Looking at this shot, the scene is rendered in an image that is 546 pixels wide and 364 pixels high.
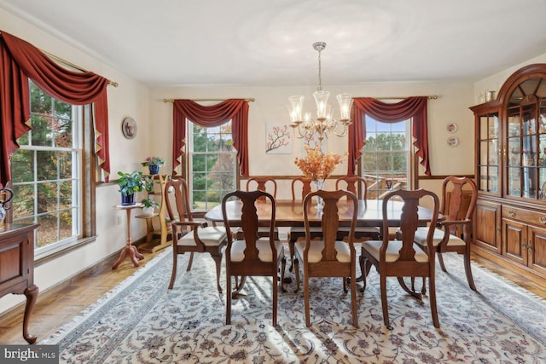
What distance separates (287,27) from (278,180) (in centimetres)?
243

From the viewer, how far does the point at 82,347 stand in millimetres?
1854

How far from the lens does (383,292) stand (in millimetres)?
2105

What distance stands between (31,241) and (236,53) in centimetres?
260

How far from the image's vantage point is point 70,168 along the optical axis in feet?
10.2

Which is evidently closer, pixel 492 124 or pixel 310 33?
pixel 310 33

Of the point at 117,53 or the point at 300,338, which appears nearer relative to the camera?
the point at 300,338

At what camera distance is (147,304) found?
242cm

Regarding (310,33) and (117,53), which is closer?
(310,33)

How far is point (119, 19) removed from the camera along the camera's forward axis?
8.02 ft

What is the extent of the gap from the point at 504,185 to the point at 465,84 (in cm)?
188

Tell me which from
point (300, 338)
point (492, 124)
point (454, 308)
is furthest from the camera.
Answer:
point (492, 124)

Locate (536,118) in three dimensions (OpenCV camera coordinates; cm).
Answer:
(290, -71, 306)

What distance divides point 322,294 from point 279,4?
251cm

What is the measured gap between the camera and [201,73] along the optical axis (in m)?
3.91

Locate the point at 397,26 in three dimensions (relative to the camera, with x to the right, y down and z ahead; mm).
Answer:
(1143, -1437, 2557)

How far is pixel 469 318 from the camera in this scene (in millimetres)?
2164

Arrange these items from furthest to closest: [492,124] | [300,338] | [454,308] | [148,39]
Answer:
[492,124]
[148,39]
[454,308]
[300,338]

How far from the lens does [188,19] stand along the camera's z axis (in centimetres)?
246

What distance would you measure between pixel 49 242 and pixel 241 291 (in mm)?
2043

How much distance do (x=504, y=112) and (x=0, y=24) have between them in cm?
517

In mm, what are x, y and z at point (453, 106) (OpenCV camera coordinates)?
(2863, -1191, 4406)

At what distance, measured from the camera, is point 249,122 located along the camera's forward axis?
14.9 feet
